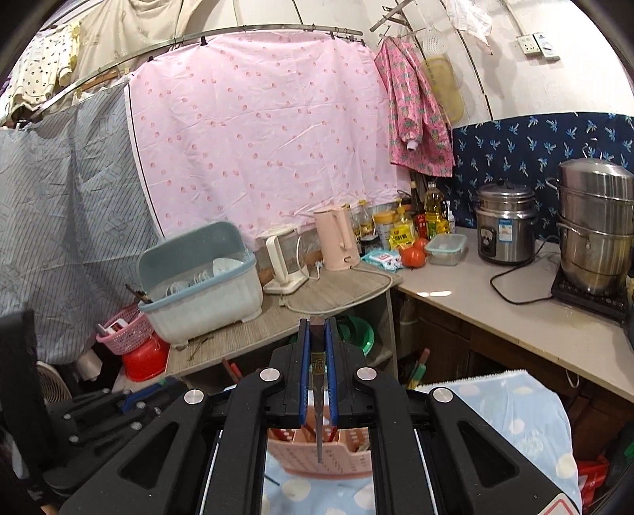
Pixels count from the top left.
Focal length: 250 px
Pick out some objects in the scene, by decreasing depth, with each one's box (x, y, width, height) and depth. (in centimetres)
cooking oil bottle: [423, 181, 22, 59], 95.2 cm
pink electric kettle: [313, 206, 47, 65], 94.5 cm
red tomato: [412, 238, 17, 16], 90.9 cm
red tomato: [401, 247, 25, 21], 87.1 cm
clear plastic container: [425, 234, 42, 32], 81.0 cm
pink plastic basket: [96, 304, 58, 51], 67.4 cm
silver rice cooker: [475, 179, 63, 86], 61.2 cm
pink plastic basket: [267, 405, 105, 74], 26.7 cm

